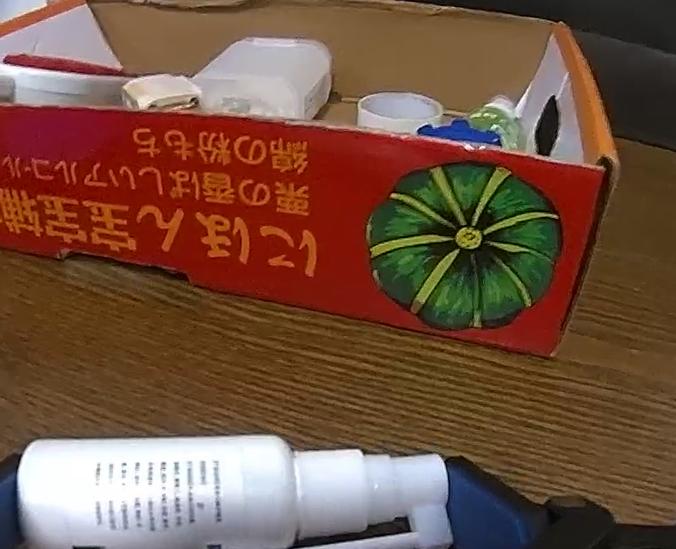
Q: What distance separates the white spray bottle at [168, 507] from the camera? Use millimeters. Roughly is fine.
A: 114 mm.
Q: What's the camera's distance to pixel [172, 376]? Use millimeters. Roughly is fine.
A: 199 mm.
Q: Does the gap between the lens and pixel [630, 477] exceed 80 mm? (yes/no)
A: Yes.
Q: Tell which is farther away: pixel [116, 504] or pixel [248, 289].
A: Pixel [248, 289].
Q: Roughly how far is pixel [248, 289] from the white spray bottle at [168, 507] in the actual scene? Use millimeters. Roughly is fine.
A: 124 mm.
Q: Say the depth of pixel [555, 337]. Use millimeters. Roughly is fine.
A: 207 mm.
